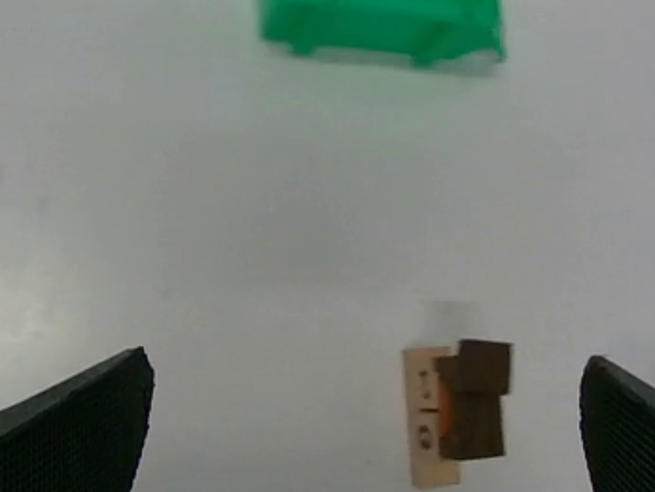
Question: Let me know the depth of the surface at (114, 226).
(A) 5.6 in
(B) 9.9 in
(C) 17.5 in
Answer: (C)

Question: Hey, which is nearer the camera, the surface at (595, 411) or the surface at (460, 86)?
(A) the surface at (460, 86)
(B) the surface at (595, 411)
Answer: (B)

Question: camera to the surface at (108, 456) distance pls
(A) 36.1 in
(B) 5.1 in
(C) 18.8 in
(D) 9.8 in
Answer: (B)

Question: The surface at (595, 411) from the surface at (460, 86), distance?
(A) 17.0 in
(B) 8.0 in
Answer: (A)

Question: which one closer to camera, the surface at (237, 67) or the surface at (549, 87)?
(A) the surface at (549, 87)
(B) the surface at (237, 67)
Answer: (B)

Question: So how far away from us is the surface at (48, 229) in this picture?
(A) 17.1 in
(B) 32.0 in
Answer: (A)

